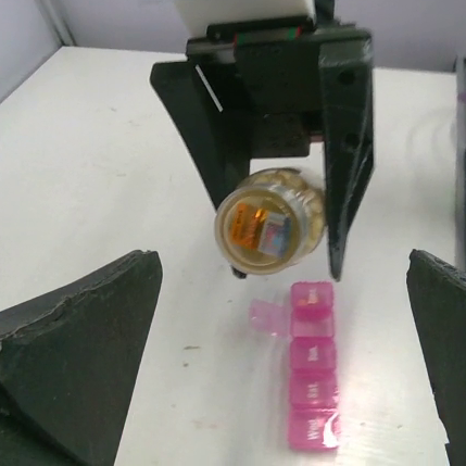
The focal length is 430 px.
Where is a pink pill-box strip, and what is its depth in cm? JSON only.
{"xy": [313, 423], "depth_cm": 32.3}
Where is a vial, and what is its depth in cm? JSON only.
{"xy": [269, 224], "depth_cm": 18.2}
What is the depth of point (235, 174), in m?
0.236
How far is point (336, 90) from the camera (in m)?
0.183
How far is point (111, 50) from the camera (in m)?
0.756
